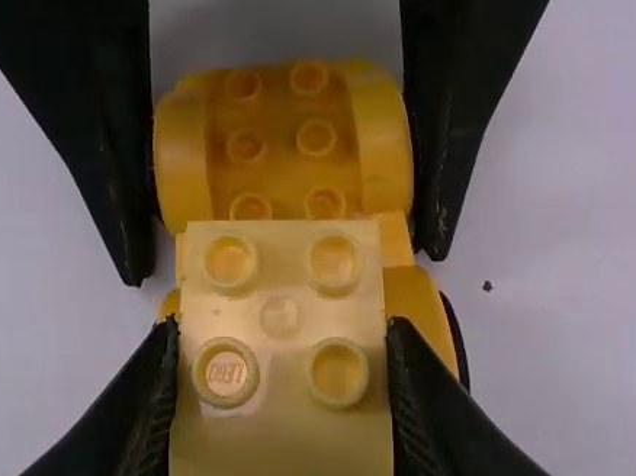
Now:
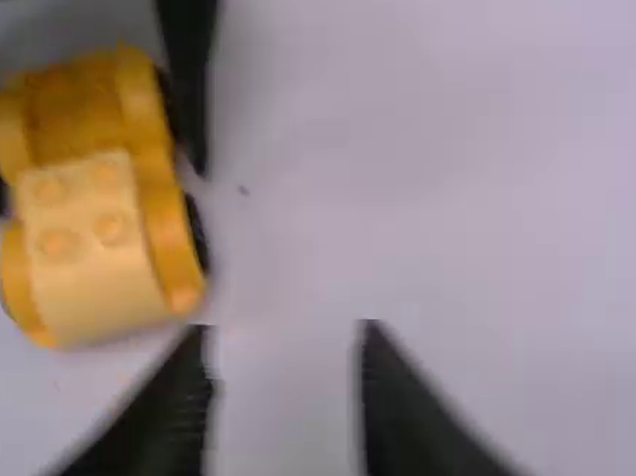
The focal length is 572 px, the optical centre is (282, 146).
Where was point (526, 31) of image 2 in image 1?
out of view
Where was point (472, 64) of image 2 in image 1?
out of view
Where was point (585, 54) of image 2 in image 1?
out of view
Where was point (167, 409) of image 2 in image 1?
on the gripper
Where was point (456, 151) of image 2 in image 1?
out of view
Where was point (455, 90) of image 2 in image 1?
out of view
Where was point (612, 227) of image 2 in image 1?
out of view
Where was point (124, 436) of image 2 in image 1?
on the gripper
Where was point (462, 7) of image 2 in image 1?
out of view
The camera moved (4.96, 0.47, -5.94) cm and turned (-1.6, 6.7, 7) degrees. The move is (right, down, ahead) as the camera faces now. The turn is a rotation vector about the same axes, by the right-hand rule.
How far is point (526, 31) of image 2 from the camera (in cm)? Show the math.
In image 1: out of view, so can't triangulate
Estimated depth ≈ 23.0 cm
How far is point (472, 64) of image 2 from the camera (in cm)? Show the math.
In image 1: out of view, so can't triangulate
Estimated depth ≈ 22.4 cm
